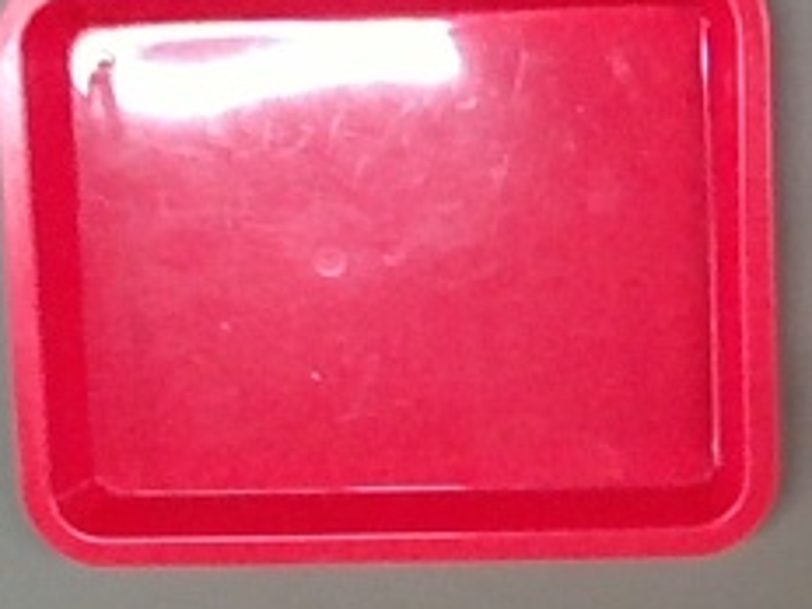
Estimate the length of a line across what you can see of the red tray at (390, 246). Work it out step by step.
Real span ≈ 33.2 cm
Edges: (9, 267), (771, 246)
Span in the image = √((771 - 9)² + (267 - 246)²) = 762 px
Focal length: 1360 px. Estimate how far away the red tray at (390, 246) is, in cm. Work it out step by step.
Depth = focal length · real span / span in the image = 1360 · 33.2 / 762 = 59.3 cm
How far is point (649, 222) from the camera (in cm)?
60.8
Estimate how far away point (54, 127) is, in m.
0.601
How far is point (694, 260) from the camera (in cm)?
60.9
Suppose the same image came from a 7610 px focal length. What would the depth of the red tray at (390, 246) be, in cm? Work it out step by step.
Depth = focal length · real span / span in the image = 7610 · 33.2 / 762 = 331.6 cm
